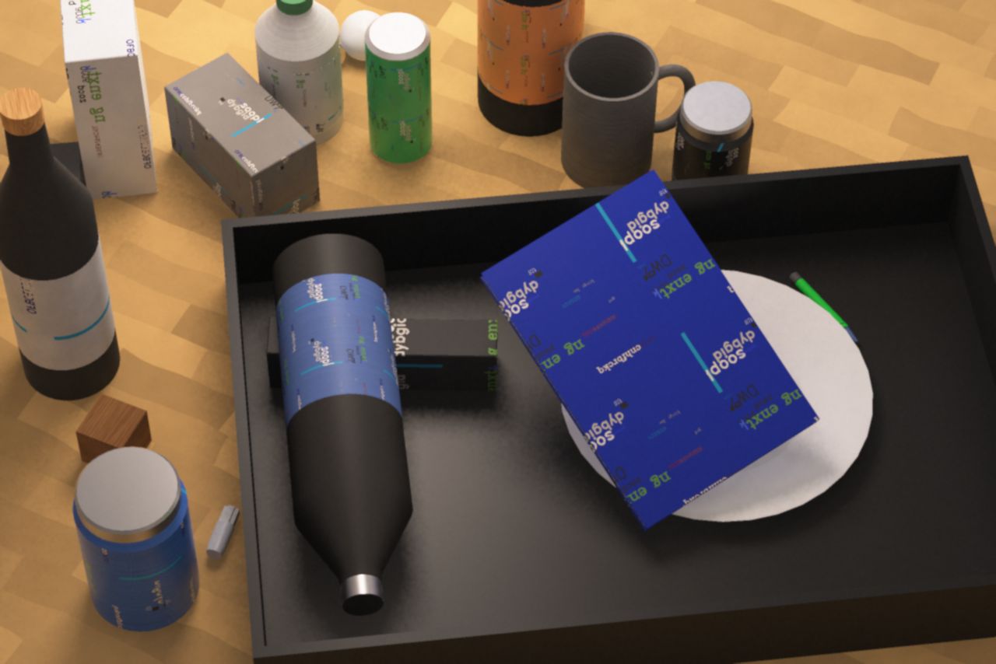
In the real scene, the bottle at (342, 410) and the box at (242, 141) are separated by 0.29 m, point to point.
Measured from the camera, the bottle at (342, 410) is 1.96 m away.
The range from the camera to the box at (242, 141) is 2.14 m.
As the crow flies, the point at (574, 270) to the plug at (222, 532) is 0.33 m.
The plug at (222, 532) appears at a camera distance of 1.98 m.
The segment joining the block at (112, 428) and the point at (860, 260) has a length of 0.62 m.
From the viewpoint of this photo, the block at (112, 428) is 2.01 m away.
